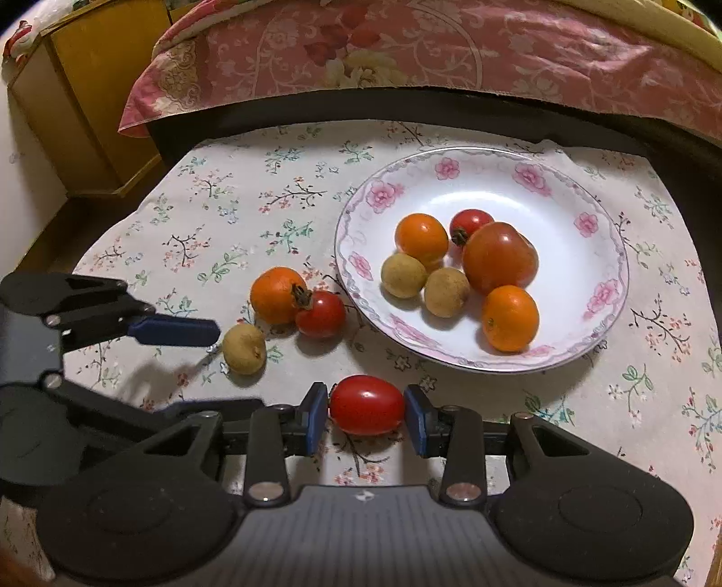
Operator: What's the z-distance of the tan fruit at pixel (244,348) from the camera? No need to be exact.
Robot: About 7 inches.
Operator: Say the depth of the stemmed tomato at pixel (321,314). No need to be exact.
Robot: About 7 inches.
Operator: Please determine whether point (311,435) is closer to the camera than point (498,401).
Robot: Yes.
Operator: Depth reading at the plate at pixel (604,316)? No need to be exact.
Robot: About 6 inches.
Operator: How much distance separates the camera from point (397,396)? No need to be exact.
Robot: About 6 inches.
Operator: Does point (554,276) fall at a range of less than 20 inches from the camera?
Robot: Yes.
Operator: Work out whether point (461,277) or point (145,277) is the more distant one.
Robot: Point (145,277).
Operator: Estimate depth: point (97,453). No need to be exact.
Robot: About 3 inches.
